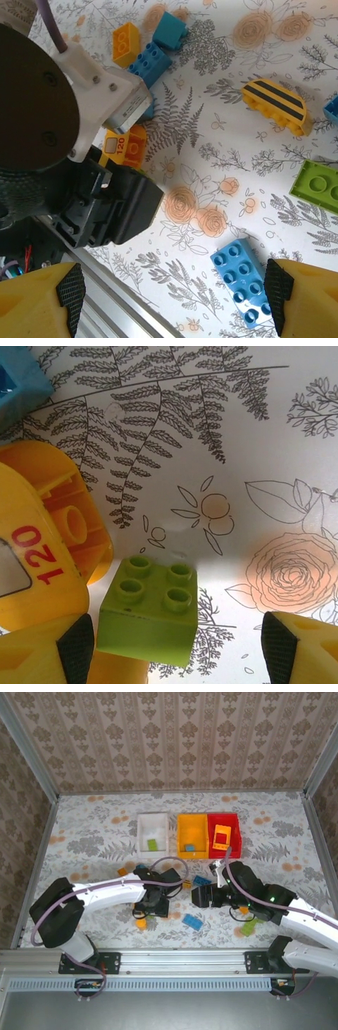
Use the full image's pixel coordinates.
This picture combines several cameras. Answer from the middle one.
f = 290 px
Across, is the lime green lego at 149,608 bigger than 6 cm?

no

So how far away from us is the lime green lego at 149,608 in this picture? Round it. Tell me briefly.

In camera coordinates, the lime green lego at 149,608 has a depth of 9 cm.

